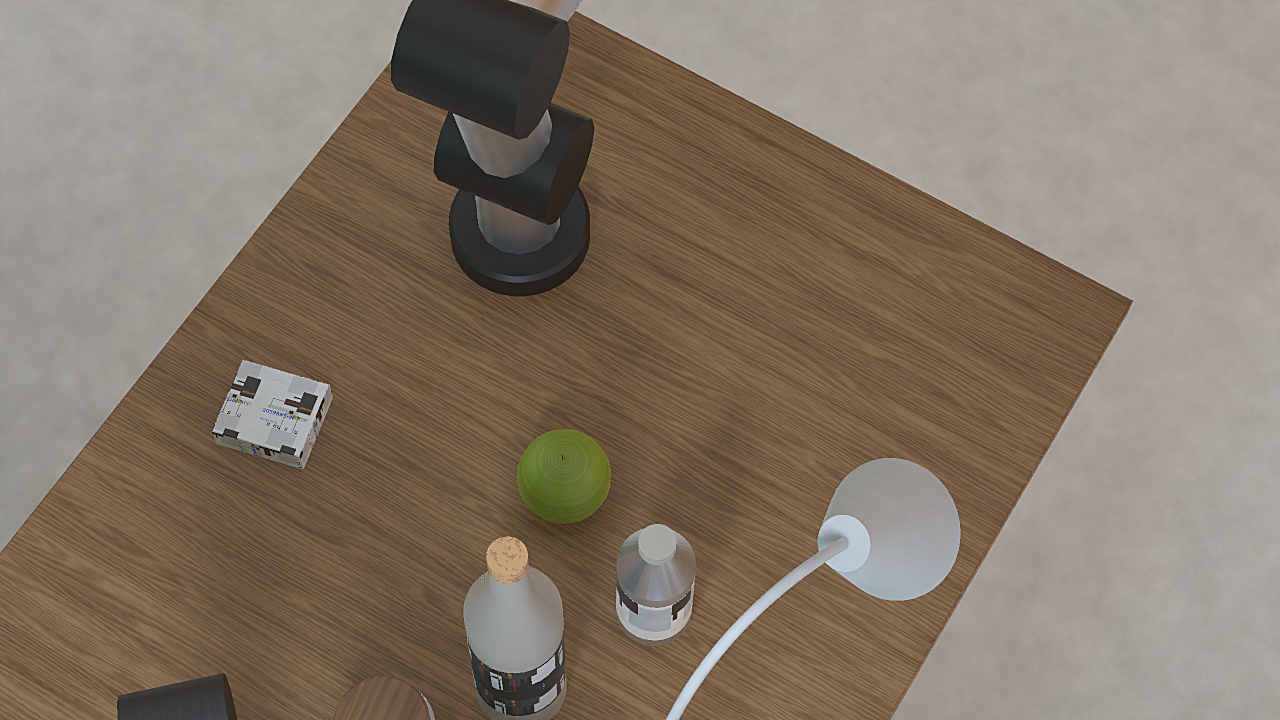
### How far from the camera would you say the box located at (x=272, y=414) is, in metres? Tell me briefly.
The box located at (x=272, y=414) is at a depth of 1.96 metres.

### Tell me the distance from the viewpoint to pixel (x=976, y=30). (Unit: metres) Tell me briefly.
Pixel (x=976, y=30) sits 3.19 metres from the camera.

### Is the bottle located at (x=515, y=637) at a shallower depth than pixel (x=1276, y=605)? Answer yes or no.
Yes.

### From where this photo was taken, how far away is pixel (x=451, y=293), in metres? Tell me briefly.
The camera is separated from pixel (x=451, y=293) by 2.05 metres.

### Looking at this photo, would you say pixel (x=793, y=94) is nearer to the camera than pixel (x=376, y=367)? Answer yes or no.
No.

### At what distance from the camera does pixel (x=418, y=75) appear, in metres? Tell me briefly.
Seen from the camera, pixel (x=418, y=75) lies at a depth of 1.71 metres.

